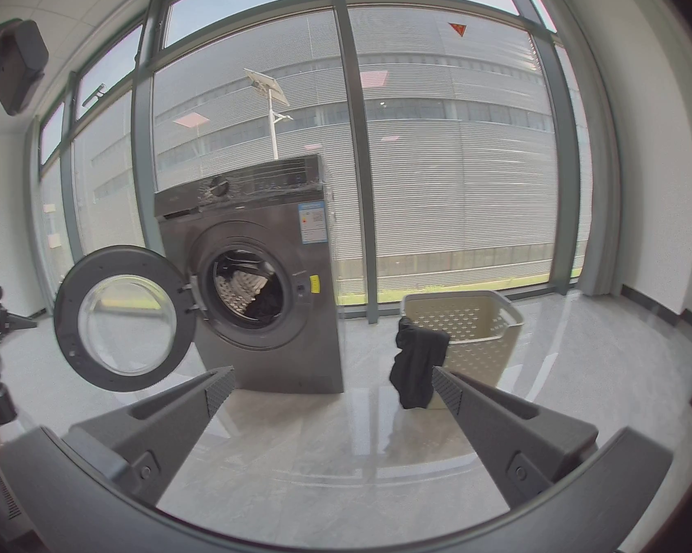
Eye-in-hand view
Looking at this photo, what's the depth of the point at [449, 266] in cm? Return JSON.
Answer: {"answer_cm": 129.6}
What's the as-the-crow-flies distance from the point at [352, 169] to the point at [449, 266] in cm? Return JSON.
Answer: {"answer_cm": 84.1}
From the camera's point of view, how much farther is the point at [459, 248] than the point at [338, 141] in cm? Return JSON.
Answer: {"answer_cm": 17.1}
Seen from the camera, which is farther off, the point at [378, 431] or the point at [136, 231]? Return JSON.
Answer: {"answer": "point at [136, 231]"}
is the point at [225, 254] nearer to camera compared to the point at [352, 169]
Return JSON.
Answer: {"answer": true}
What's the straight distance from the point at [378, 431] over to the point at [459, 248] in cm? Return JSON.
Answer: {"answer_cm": 109.0}
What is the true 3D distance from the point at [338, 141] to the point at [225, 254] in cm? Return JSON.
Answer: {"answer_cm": 89.3}
